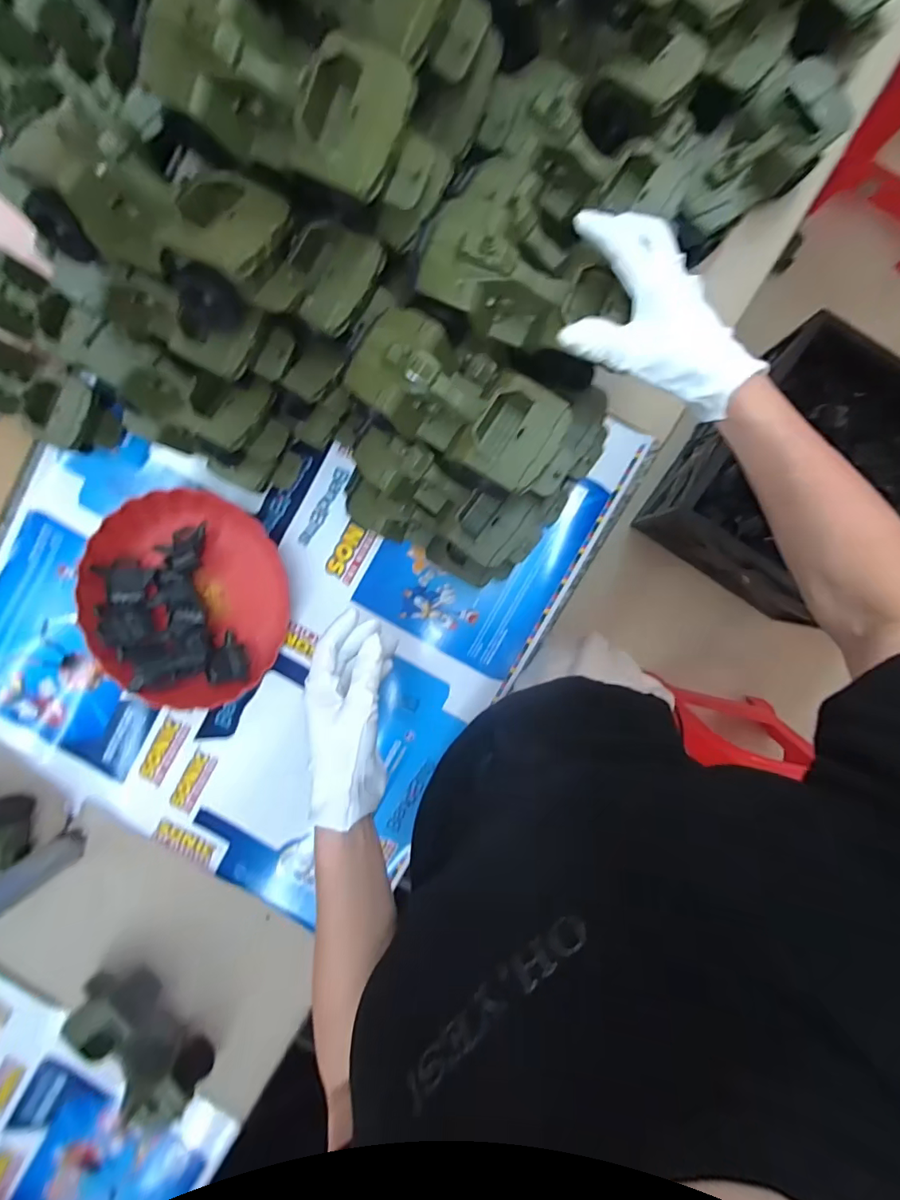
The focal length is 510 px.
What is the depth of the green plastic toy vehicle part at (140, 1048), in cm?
62.2
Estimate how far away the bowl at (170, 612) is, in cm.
59.8
